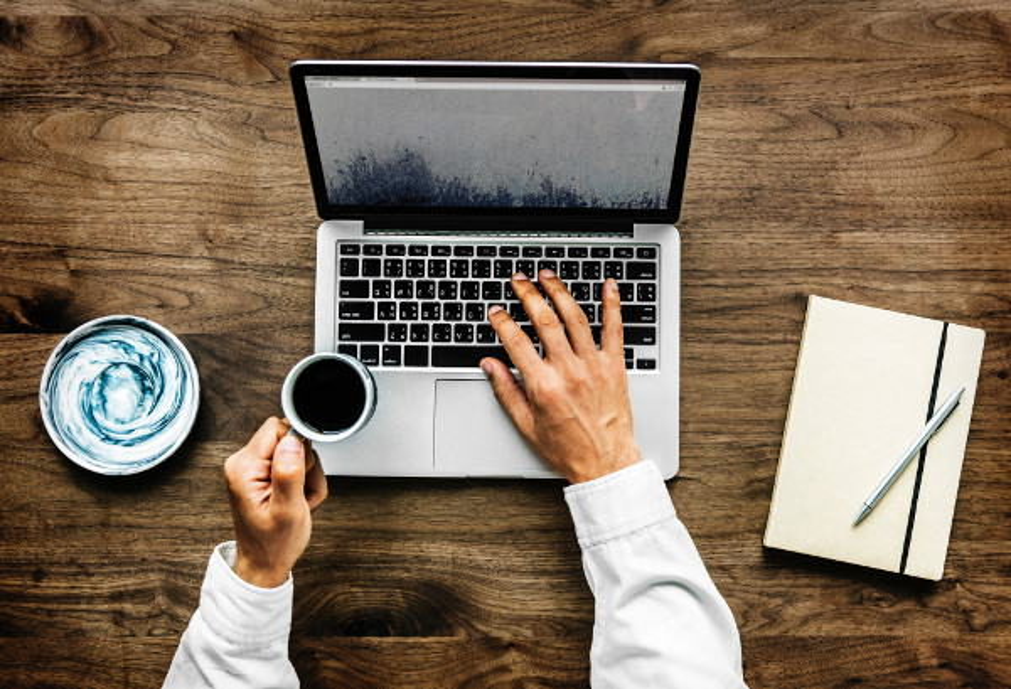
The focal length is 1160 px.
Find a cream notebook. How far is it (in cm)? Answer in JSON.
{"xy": [870, 435], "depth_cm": 97.8}
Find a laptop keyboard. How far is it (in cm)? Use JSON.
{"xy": [472, 282], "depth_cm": 97.0}
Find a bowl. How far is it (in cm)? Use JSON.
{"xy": [118, 395], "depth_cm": 99.0}
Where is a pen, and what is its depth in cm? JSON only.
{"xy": [910, 453], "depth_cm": 97.0}
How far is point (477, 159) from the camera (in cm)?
93.3
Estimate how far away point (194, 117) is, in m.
1.020
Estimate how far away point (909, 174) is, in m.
1.010
